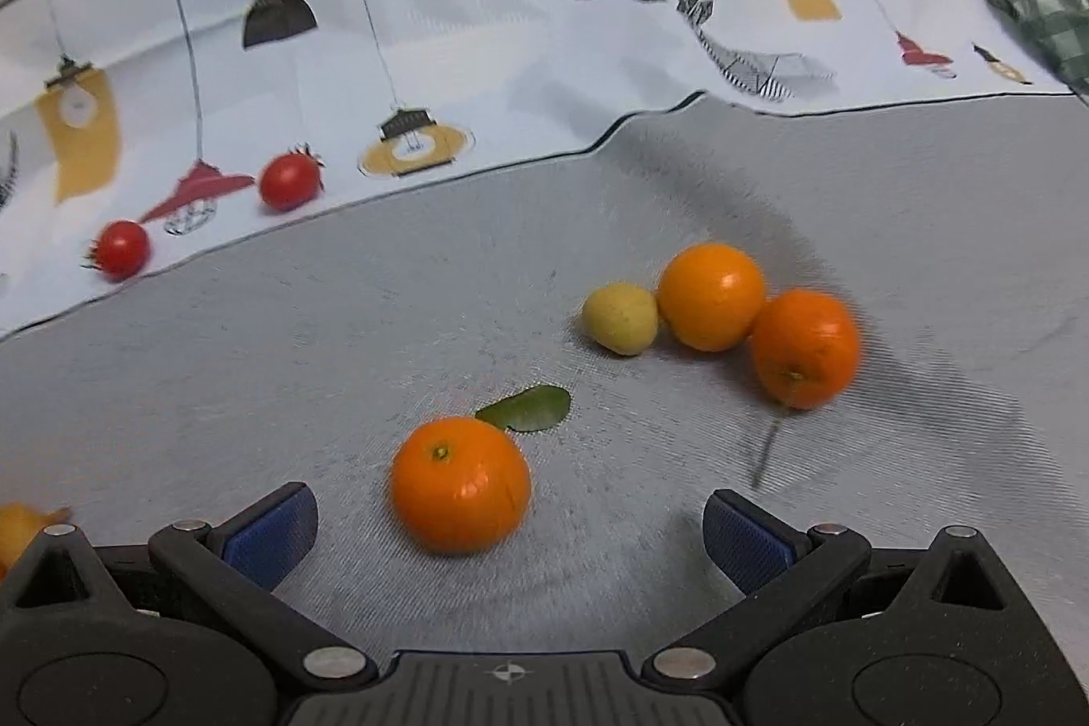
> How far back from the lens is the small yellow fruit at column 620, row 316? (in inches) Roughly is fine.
8 in.
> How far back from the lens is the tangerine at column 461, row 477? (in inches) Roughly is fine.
6 in.
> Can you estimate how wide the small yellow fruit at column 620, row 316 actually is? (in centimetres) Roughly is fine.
3 cm.
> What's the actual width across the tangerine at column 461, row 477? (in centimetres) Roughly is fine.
4 cm.
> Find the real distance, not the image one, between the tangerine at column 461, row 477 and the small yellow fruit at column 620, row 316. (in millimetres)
84 mm.
